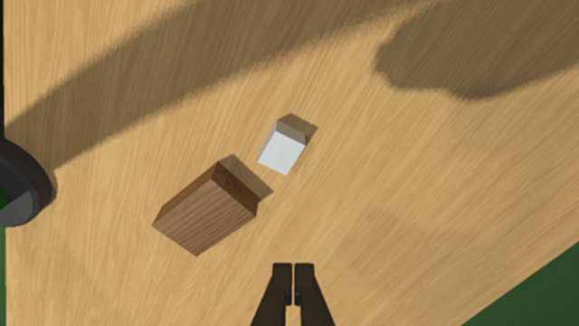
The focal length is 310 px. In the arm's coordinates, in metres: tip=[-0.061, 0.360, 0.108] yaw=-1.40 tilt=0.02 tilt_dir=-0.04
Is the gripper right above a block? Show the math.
Block: pixel (281, 148)
Where the gripper would land: (293, 143)
Offset right in the image ≈ -0.009 m
Offset up in the image ≈ -0.004 m
Image right, in the arm's axes = (cos(yaw), sin(yaw)) = (cos(-1.40), sin(-1.40)) = (0.170, -0.985)
Image up, in the arm's axes = (-sin(yaw), cos(yaw)) = (0.985, 0.170)
Move = offset right × image right + offset up × image up = -0.009 × (0.170, -0.985) + (-0.004) × (0.985, 0.170) = (-0.005, 0.008) m
Goal = tip + move = (-0.061, 0.360) + (-0.005, 0.008) = (-0.066, 0.368) m
Distance to move = √((-0.005)² + 0.008²) = 0.009 m
Lined up (within 0.02 m)? 0.009 < 0.02, so yes
